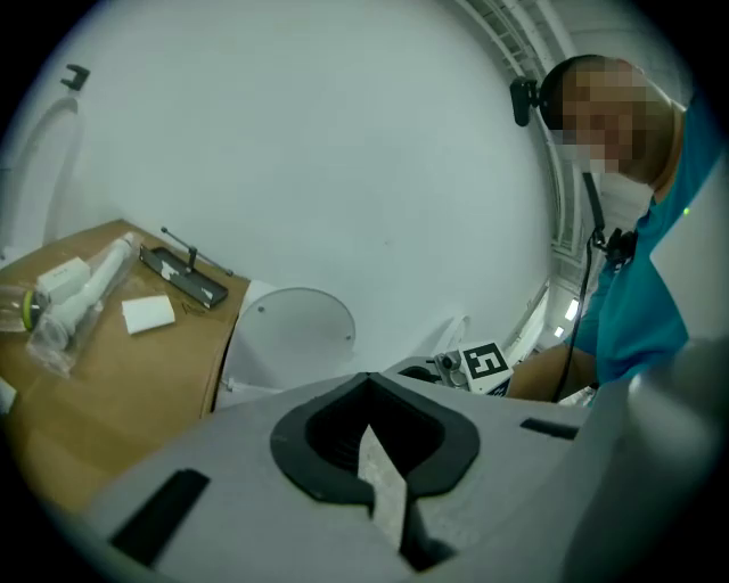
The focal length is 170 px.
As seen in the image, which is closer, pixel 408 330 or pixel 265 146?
pixel 265 146

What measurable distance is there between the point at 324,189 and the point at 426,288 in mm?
694

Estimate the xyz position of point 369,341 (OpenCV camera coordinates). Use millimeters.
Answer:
(25, 284, 927)

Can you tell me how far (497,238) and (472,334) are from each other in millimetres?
847

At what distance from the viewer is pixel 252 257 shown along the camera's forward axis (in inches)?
21.20

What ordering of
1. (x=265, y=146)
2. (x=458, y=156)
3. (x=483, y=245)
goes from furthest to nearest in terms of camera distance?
(x=483, y=245)
(x=458, y=156)
(x=265, y=146)

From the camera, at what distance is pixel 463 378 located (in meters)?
0.211

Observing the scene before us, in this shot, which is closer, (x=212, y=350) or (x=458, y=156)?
(x=212, y=350)

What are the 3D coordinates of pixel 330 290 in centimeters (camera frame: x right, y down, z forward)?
(-14.3, 0.5, 70.8)

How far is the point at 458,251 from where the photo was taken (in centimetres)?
88.5

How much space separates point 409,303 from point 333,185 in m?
0.672

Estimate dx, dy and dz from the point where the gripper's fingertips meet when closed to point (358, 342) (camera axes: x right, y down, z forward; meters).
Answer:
(-0.045, 0.229, 0.790)

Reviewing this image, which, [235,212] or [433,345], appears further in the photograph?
[433,345]

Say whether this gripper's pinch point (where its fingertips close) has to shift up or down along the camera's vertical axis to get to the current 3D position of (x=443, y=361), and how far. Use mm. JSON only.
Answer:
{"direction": "down", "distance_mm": 60}

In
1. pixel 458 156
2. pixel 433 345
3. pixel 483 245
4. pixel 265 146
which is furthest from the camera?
pixel 433 345

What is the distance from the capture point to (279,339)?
0.447 meters

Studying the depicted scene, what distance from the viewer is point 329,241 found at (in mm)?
621

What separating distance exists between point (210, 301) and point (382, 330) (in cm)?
77.9

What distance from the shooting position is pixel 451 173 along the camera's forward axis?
66.6 centimetres

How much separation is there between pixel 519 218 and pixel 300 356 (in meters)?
1.671

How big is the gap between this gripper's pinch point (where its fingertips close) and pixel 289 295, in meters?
0.366

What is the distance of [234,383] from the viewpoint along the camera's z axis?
1.385 ft

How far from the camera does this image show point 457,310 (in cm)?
112.0

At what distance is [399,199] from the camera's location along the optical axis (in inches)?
25.28

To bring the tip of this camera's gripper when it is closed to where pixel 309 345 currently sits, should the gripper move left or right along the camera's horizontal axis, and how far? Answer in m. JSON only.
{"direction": "left", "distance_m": 0.178}

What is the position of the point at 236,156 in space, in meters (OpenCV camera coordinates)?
(-0.401, -0.417, 0.379)

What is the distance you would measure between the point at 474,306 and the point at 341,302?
116.7cm
